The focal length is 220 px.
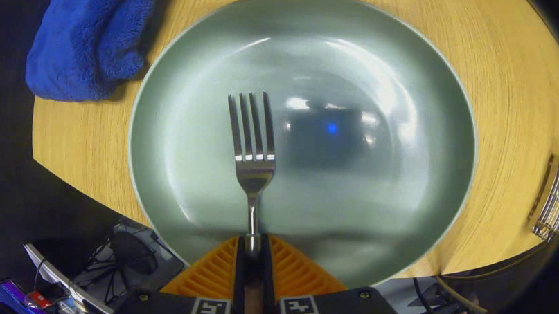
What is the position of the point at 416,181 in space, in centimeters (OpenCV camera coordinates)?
(8.4, 1.8, 11.6)

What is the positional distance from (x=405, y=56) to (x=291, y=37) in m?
0.070

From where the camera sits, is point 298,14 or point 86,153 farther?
point 86,153

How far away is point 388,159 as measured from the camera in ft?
0.403

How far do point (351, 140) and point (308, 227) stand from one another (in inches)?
2.57

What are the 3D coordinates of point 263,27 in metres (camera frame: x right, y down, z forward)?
(-0.007, -0.090, 0.113)

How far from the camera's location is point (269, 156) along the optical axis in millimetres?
132

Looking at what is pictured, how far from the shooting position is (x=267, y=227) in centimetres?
13.8

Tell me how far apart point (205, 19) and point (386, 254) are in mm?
194

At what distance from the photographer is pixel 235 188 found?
0.449 feet

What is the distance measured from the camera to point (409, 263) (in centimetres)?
10.0

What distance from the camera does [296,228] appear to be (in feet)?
0.443

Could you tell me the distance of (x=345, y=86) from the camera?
12.0 cm

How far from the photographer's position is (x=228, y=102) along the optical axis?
13.1cm

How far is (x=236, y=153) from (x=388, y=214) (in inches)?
4.09

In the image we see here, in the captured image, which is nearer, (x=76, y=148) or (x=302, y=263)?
(x=302, y=263)

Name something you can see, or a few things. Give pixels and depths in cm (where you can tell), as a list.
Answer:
- blue towel [97,23]: 7.9 cm
- wire cutlery holder [557,198]
- table [499,52]
- fork [253,148]: 13.2 cm
- plate [415,65]: 9.8 cm
